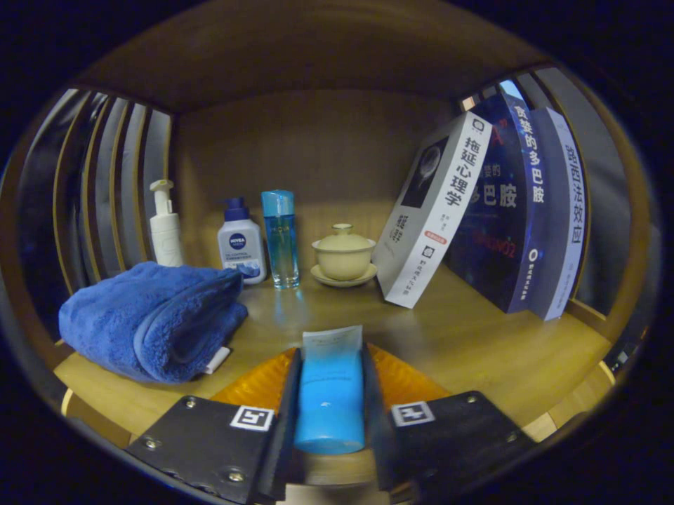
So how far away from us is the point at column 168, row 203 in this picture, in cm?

24.2

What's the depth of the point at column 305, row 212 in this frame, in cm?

34.8

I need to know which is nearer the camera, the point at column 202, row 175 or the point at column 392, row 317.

point at column 392, row 317

